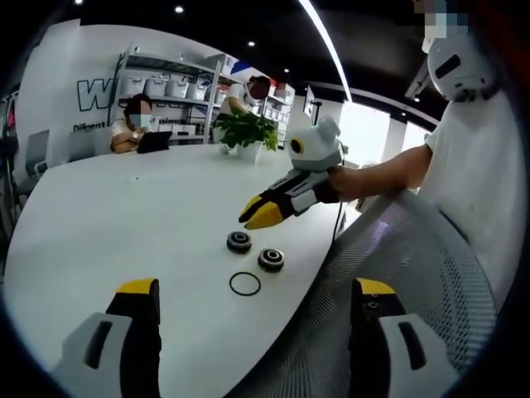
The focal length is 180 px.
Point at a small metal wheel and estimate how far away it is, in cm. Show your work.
Position in the image: (271, 259)
Opposite edges: (257, 260), (283, 260)
Span in pixels = 283 - 257 = 26 px
Real span ≈ 4.1 cm
Depth = focal length × real span / span in pixels = 180 × 4.1 / 26 = 28.4 cm
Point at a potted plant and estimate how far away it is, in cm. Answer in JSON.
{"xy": [249, 132], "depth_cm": 89.4}
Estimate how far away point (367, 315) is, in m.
0.061
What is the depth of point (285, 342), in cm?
16.6
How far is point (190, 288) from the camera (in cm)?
20.2
